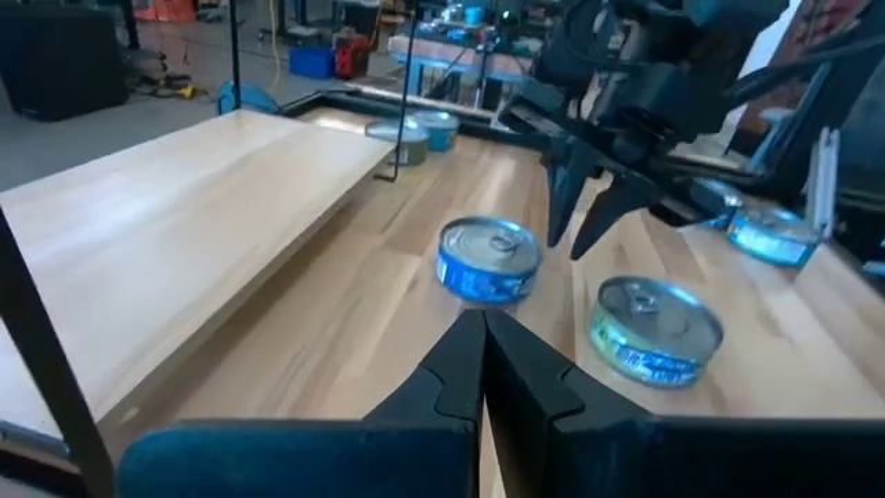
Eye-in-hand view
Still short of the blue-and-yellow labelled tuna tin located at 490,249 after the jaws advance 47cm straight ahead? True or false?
False.
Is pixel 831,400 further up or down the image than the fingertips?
Down.
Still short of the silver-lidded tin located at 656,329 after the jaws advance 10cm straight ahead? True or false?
True.
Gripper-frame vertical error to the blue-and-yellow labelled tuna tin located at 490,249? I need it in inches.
Down: 2.4in.
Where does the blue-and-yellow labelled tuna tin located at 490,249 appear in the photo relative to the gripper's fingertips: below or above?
Above.
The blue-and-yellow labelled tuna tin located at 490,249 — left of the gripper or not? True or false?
False.
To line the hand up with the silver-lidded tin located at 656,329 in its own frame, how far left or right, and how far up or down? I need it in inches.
Right: 5.2in, then down: 3.8in.
